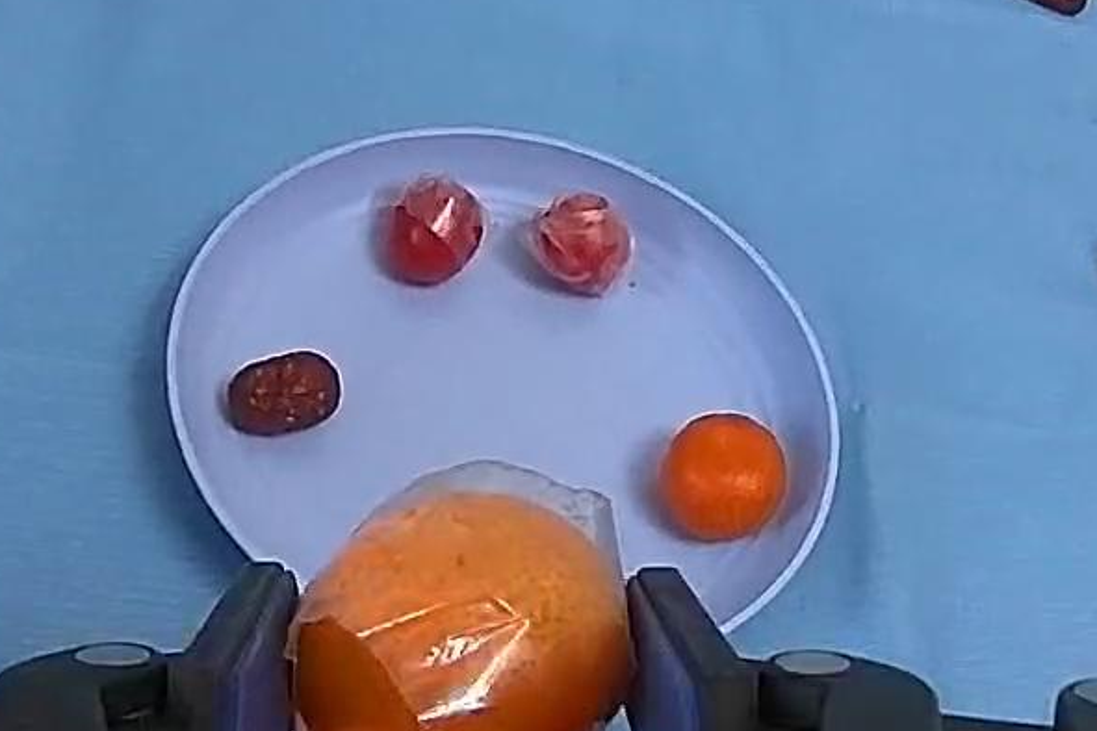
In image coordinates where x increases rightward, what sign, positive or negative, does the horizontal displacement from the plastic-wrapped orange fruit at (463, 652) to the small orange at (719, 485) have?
Positive.

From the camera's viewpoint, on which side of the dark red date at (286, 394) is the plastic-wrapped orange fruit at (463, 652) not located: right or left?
Left.

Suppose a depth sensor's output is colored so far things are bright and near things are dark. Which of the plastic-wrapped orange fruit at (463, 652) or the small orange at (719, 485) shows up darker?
The plastic-wrapped orange fruit.

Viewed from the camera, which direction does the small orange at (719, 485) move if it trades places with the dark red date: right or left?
Left.

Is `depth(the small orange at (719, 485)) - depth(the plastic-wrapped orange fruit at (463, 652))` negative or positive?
Positive.

